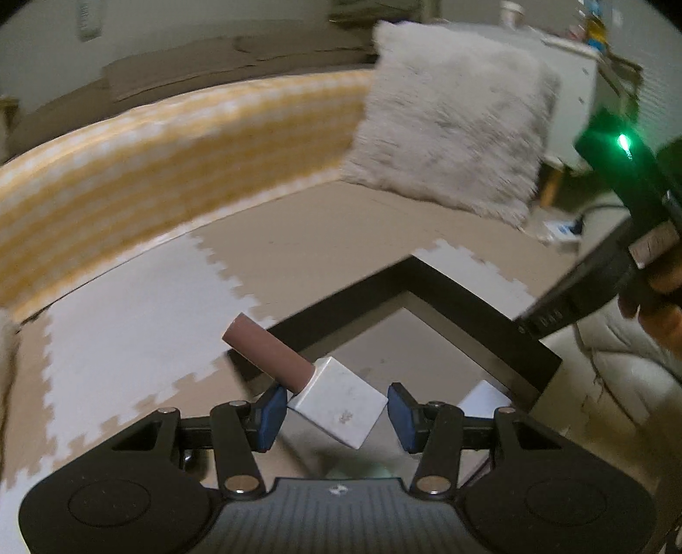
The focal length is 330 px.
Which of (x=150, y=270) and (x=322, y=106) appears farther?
(x=322, y=106)

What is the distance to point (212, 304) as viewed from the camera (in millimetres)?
369

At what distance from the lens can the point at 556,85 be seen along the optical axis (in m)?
0.440

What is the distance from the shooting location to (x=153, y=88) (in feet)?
3.602

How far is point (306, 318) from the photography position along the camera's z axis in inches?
10.41

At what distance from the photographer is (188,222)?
1.680 ft

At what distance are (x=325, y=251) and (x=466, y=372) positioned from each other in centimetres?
25.2

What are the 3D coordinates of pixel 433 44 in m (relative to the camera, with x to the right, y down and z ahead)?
(0.168, -0.435, 0.468)

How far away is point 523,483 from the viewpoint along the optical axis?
0.051 m

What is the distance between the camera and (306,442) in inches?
9.20

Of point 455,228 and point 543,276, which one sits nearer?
point 543,276

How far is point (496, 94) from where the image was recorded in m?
0.444

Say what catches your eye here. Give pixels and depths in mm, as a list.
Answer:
- white square-capped bottle [338,408]: 129 mm

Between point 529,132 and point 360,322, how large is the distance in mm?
463

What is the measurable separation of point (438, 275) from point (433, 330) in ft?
0.210

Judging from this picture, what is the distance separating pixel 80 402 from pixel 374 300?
13.43 inches

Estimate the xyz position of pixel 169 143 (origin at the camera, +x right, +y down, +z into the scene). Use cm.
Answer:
(-24.3, -20.0, 39.4)

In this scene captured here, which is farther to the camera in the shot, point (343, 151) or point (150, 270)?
point (343, 151)
